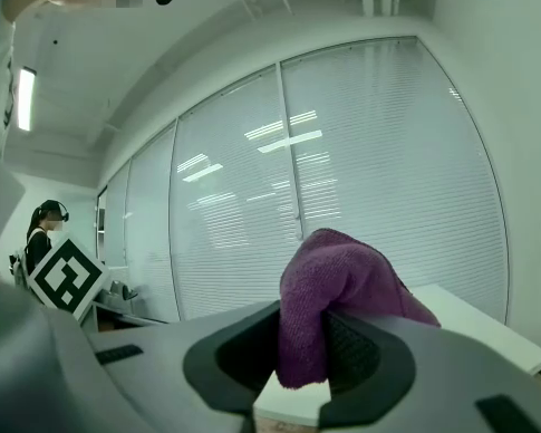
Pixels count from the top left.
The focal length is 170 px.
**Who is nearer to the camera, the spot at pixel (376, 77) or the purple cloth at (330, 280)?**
The purple cloth at (330, 280).

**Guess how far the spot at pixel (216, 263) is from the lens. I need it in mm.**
About 1076 millimeters.

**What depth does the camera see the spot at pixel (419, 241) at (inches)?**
About 23.0 inches.

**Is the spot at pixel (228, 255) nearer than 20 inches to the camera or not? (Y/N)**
N.

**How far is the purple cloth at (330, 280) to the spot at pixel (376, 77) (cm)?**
About 123.1 centimeters.

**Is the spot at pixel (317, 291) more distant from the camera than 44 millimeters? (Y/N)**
Y.

